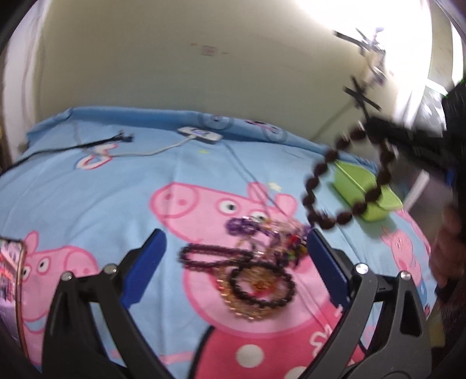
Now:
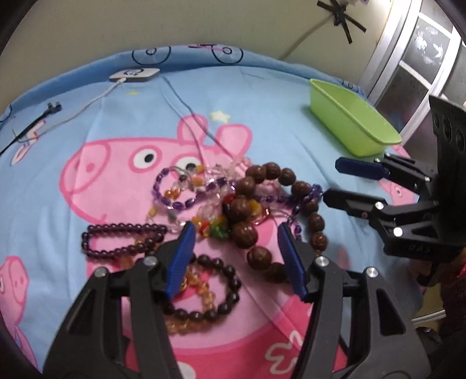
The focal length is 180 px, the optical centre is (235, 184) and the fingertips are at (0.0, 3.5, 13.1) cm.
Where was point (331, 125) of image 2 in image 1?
[348, 198]
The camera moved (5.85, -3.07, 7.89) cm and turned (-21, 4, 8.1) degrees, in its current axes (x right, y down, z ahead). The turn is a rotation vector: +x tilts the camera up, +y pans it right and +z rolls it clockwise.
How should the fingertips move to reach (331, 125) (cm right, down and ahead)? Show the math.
Match in image 1: (348, 198)
Lens distortion: too large to triangulate
Estimated depth ≈ 24.6 cm
Right of the camera ≈ 15.3 cm
Down from the camera ≈ -9.4 cm
From the fingertips = (right, down, depth) - fingertips = (15.3, -9.4, 24.6) - (0.0, 3.5, 13.1) = (15.3, -12.9, 11.5) cm
Between the fingers? no
